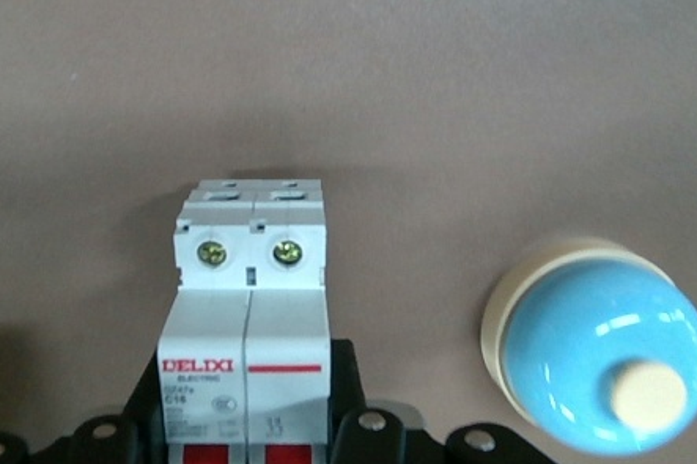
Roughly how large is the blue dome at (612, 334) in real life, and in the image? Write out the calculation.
Physical size: about 6.0 cm
Edge pixels: (527, 420), (670, 277)
Apparent size = sqrt((670 - 527)^2 + (420 - 277)^2) = 202 px
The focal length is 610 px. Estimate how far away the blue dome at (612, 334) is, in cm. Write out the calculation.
Distance from the camera = focal length * physical size / apparent size = 610 * 6.0 / 202 = 18.1 cm
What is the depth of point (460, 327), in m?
0.203
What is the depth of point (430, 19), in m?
0.188
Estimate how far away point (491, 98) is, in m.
0.192
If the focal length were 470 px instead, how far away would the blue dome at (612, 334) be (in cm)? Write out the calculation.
Distance from the camera = focal length * physical size / apparent size = 470 * 6.0 / 202 = 14.0 cm
